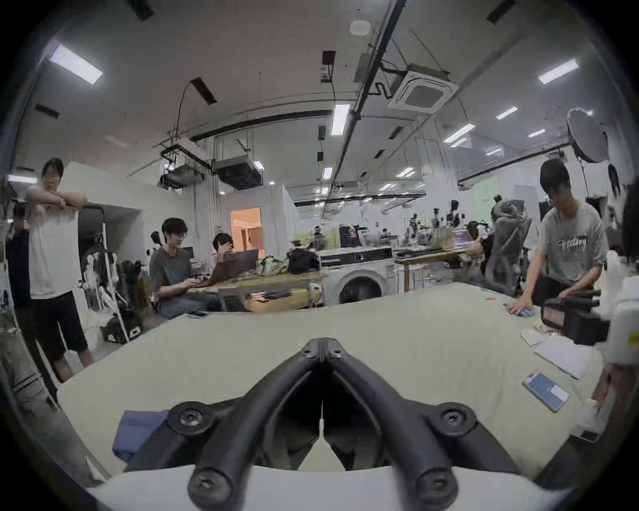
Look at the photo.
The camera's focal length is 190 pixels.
Query: Say the depth of the surface at column 222, row 293. Roughly is fine.
Result: 5 ft
Query: Depth of the surface at column 354, row 155 from the viewer? Roughly is fine.
Result: 26 ft
Query: I'm trying to figure out if the surface at column 371, row 277 or the surface at column 306, row 205 is closer to the camera. Which?
Result: the surface at column 371, row 277
Query: The surface at column 305, row 114 and the surface at column 312, row 201: how much farther off is the second one? Roughly is fine.
Result: 17 ft
Query: How far off is the surface at column 462, row 244 from whoever took this picture? Roughly is fine.
Result: 5 ft
Query: The surface at column 312, row 201 from the surface at column 222, row 293, distance? Roughly is fine.
Result: 25 ft
Query: Estimate, in the real 3D scene, the distance from the surface at column 371, row 277 to the surface at column 305, row 114. Roughly is fine.
Result: 12 ft
